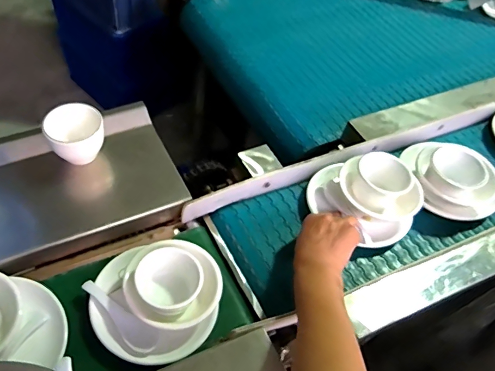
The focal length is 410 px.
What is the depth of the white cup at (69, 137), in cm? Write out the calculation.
Edges: (42, 132), (104, 132)
True size ≈ 8.6 cm
Size in the image = 104 - 42 = 62 px
Depth = focal length × true size / size in the image = 410 × 8.6 / 62 = 56.9 cm
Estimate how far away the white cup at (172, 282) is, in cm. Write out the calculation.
Edges: (168, 246), (168, 318)
True size ≈ 8.7 cm
Size in the image = 318 - 246 = 72 px
Depth = focal length × true size / size in the image = 410 × 8.7 / 72 = 49.5 cm
